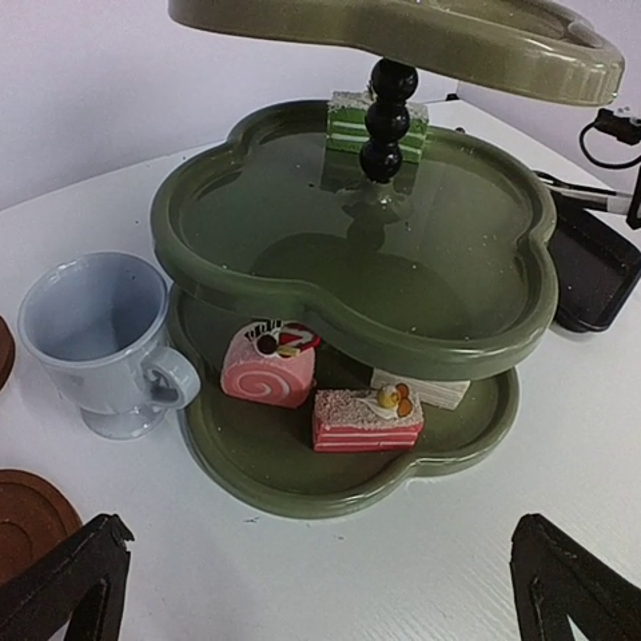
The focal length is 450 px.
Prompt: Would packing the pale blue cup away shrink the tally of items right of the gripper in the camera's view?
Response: no

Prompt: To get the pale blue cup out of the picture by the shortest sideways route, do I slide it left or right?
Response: left

